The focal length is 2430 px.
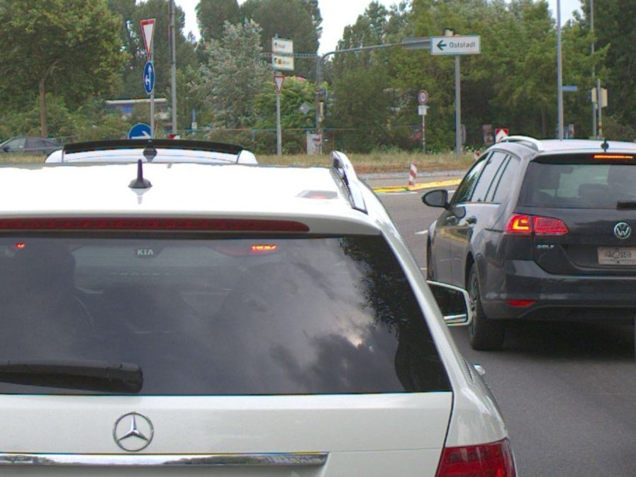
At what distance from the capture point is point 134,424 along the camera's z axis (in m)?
4.85

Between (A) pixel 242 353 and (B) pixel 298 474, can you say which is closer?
(B) pixel 298 474

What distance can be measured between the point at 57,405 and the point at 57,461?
0.12 metres

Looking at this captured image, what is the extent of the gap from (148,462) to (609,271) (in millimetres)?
11291

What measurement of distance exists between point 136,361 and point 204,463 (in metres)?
0.25

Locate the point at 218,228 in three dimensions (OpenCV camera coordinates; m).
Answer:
(-0.21, -0.02, 5.13)

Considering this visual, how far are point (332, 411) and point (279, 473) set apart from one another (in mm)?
162

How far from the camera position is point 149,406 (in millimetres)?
4858

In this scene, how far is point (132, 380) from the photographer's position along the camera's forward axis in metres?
4.85

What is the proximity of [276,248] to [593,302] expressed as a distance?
10.9m

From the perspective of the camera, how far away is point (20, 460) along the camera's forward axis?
479cm

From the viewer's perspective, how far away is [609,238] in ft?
52.2

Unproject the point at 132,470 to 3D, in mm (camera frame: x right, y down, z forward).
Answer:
(-367, 456, 4791)

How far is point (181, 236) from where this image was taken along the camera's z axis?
16.7ft

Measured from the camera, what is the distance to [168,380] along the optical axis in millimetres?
4829

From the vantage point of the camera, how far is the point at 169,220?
517 cm

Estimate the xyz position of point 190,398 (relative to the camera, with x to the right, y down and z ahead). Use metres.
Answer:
(-0.25, 0.32, 4.84)

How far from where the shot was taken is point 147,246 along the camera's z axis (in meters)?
5.09

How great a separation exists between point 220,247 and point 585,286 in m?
11.0
